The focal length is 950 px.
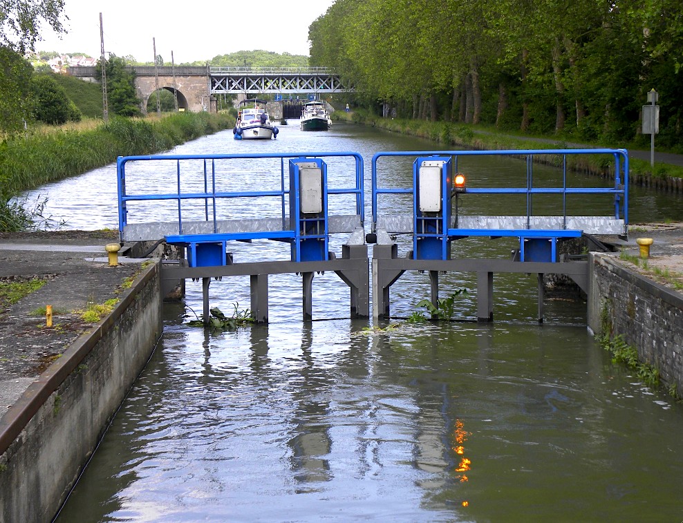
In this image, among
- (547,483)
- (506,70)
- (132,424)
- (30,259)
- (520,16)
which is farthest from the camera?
(506,70)

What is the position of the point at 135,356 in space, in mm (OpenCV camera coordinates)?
(-2067, 948, 9555)

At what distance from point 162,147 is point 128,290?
3888 centimetres

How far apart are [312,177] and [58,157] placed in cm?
2234

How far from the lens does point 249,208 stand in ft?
78.3

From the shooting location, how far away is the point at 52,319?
834 centimetres

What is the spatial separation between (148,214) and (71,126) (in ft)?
74.4

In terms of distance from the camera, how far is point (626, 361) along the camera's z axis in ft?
32.7

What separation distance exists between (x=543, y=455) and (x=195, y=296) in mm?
7780

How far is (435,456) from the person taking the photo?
759cm

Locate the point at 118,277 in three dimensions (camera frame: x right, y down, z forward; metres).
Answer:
(-2.44, 0.17, 10.45)

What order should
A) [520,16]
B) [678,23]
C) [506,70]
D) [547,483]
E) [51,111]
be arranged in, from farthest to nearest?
[51,111]
[506,70]
[520,16]
[678,23]
[547,483]

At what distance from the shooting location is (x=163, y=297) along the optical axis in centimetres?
1214

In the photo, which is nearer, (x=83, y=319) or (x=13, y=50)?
(x=83, y=319)

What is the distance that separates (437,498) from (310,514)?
94 centimetres

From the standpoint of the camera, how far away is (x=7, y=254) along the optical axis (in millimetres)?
12203

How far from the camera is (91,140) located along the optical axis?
124ft

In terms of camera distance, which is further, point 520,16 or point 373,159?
point 520,16

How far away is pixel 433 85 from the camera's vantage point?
65.1 metres

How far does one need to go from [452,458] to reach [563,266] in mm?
4831

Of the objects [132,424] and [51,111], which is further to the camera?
[51,111]

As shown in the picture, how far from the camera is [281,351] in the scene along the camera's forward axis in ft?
36.0

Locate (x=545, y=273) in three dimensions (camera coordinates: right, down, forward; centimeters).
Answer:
(261, 15, 1222)
